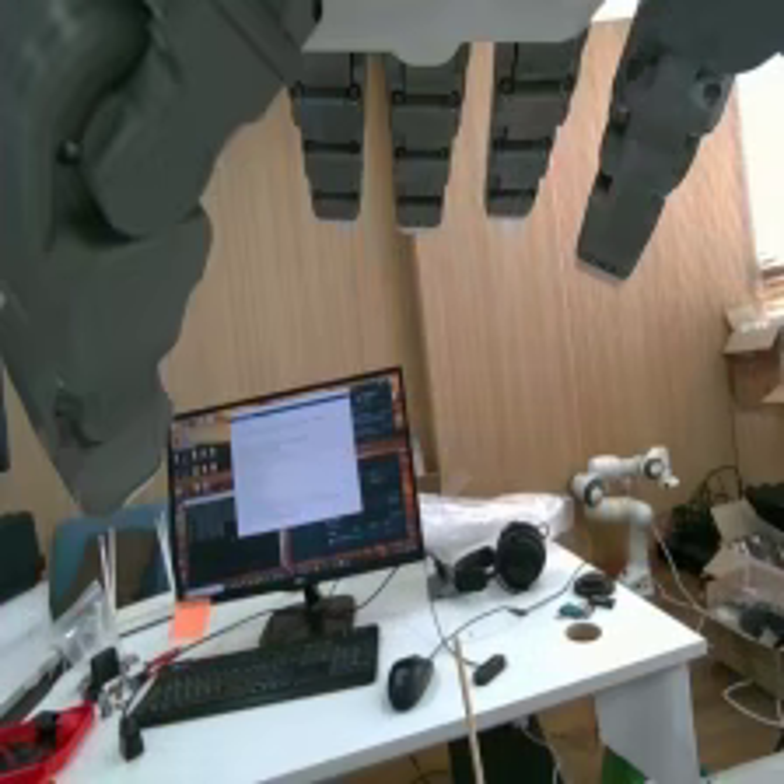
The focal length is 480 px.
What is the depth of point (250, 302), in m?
2.617
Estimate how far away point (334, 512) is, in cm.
102.5
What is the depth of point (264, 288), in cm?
262.9
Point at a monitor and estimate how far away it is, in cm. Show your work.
Position in the image: (299, 488)
Edges: (174, 510), (414, 481)
Size in pixels = sqrt((414 - 174)^2 + (510 - 481)^2) = 242 px
Actual size ≈ 51.8 cm
Depth = focal length * actual size / size in pixels = 480 * 51.8 / 242 = 102.7 cm
